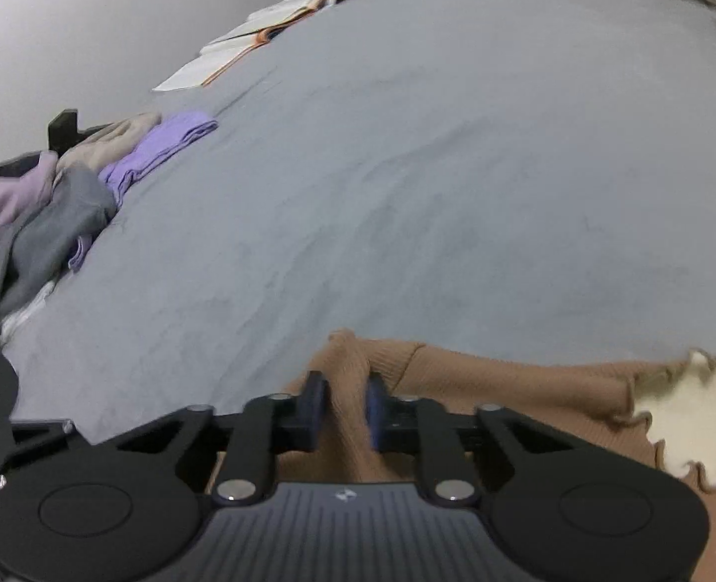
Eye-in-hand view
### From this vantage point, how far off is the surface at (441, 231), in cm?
21 cm.

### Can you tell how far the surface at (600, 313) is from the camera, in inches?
6 in.

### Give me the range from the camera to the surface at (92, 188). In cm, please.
39 cm.

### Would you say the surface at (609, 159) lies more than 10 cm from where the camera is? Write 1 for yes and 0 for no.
1

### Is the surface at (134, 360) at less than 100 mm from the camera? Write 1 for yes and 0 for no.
0

